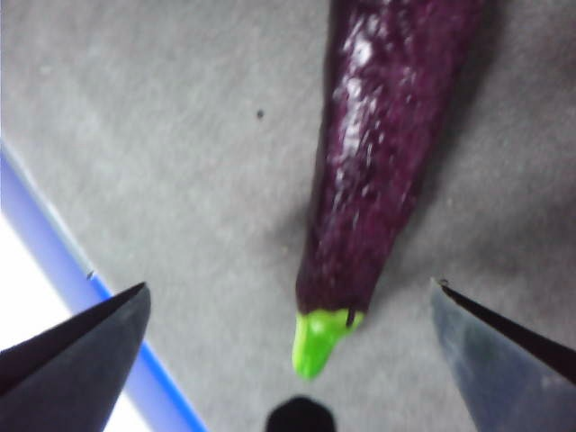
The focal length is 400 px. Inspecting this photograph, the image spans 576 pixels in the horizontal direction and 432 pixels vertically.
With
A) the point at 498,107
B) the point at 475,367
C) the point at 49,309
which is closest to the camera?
the point at 475,367

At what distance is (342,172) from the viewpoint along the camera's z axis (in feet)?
0.42

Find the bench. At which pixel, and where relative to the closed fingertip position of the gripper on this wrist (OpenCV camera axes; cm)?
[163,162], offset (-5.8, -4.9, 4.4)

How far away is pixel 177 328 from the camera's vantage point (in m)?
0.19

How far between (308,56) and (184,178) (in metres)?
0.07

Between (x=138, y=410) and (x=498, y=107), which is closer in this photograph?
(x=498, y=107)

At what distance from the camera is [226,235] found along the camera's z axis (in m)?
0.18

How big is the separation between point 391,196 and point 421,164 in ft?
0.04

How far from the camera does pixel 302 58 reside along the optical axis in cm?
15.4

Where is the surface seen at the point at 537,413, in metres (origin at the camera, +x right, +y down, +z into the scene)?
(0.051, 0.042, 0.086)

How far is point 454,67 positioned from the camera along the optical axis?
0.12 metres

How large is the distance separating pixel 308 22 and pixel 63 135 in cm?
12.3

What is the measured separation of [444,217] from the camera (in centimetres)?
15.4

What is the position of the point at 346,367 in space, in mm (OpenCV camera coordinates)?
(22, 66, 176)

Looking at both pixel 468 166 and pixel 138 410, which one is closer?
pixel 468 166

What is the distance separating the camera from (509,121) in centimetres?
14.1

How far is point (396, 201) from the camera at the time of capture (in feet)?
0.43

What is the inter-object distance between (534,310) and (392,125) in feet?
0.30
